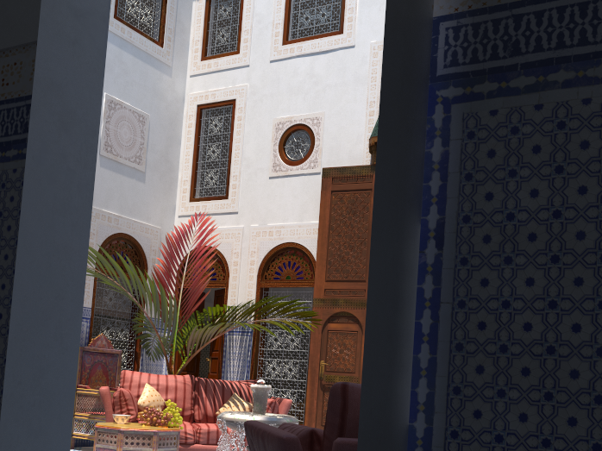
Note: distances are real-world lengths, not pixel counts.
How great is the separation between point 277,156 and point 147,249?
1498 mm

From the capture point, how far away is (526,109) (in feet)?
3.32

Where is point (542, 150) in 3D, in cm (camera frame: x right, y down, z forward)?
(31, -10, 99)

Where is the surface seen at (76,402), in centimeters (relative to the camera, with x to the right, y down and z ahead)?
(-186, 146, 622)

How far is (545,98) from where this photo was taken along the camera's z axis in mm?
1001

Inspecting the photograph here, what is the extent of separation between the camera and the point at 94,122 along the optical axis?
1431mm

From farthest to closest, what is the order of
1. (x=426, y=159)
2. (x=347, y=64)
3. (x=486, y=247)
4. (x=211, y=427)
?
(x=347, y=64) > (x=211, y=427) > (x=426, y=159) > (x=486, y=247)

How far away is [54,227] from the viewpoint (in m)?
1.33

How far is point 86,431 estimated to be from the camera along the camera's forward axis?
6092 mm

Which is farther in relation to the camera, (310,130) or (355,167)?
(310,130)

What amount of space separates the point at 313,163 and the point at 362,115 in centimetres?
60

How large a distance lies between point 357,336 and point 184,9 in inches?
151

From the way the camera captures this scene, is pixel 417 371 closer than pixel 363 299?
Yes

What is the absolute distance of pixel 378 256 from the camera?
94 cm

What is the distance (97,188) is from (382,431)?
6147 millimetres

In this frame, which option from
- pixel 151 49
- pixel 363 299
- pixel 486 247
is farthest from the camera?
pixel 151 49

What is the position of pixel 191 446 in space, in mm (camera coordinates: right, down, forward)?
(-767, 1541, 5174)

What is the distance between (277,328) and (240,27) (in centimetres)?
366

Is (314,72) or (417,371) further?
(314,72)

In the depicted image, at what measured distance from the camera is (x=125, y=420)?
192 inches

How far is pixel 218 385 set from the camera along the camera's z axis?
5.72 m

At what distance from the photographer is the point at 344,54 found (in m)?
6.91

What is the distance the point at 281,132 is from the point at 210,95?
0.98 meters
